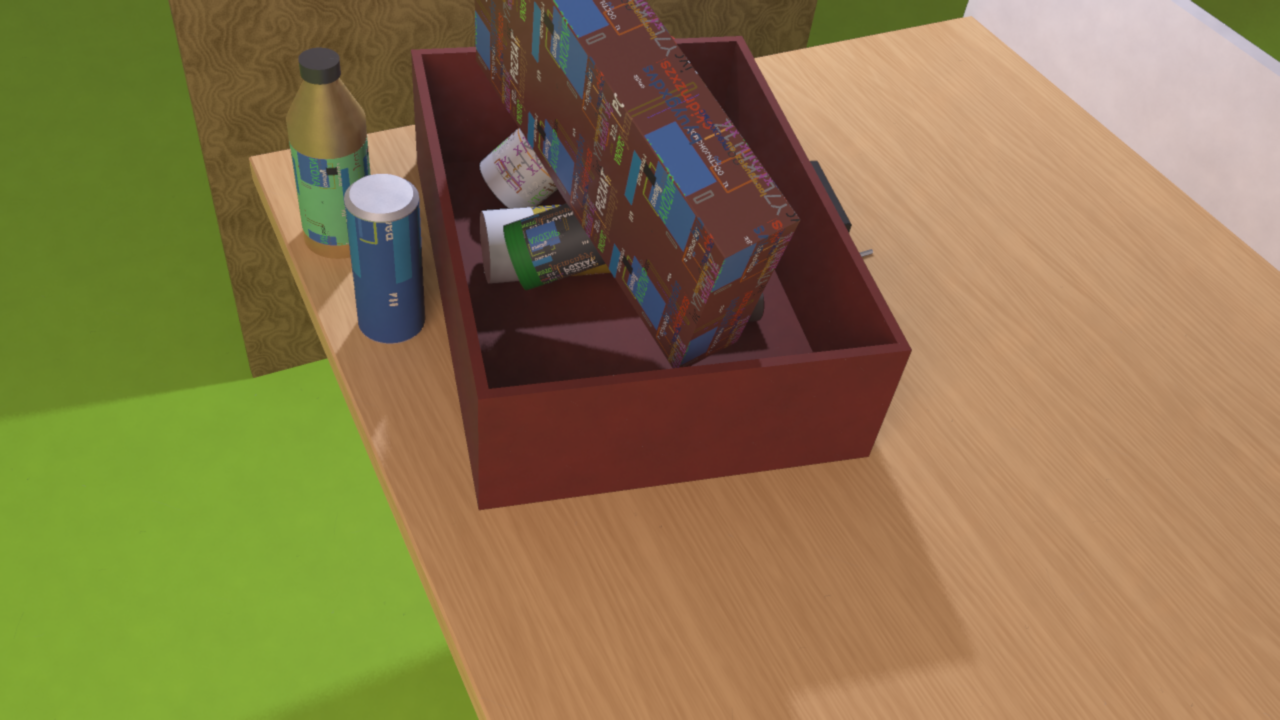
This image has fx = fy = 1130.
Who's closer to the camera, the can near (x=386, y=257) or the box near (x=641, y=162)?

The box.

Estimate how far the can near (x=386, y=257) lies from the bottle near (x=325, y=151) in the physical scene.

Approx. 11.6 cm.

How far is point (x=315, y=358) to the box near (x=641, y=162)?

Approx. 113.3 cm.

From this vantage point, how far off is the bottle near (x=325, y=151)?

Approx. 87.6 cm.

Is the camera more than 200 cm away from point (x=877, y=171)?

No.

Range to point (x=1003, y=317)?

Approx. 99.3 cm.

quick check: point (x=382, y=128) or point (x=329, y=122) closer to cam?

Point (x=329, y=122).

Point (x=1003, y=317) from point (x=382, y=128), distance?

Approx. 84.5 cm.

